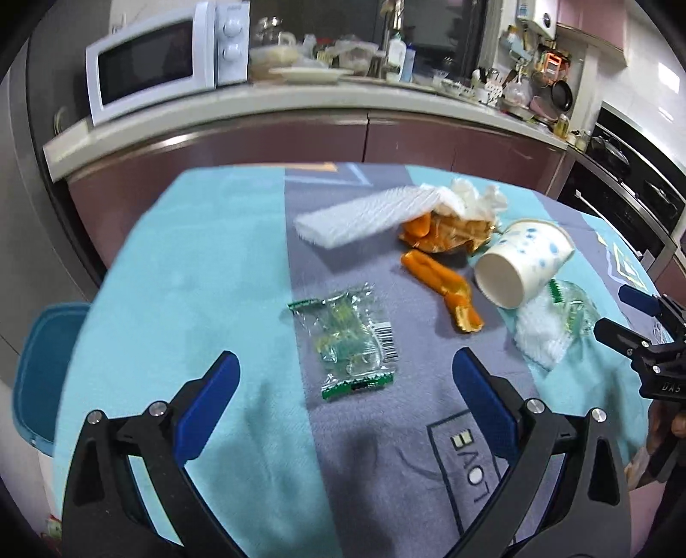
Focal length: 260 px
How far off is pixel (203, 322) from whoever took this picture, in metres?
0.168 metres.
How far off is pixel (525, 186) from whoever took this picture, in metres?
1.095 metres.
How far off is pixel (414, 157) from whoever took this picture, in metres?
0.682 metres.
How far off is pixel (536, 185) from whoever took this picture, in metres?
1.157 metres.
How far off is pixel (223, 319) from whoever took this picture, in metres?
0.172 metres.
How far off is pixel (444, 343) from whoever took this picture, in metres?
0.179 metres.
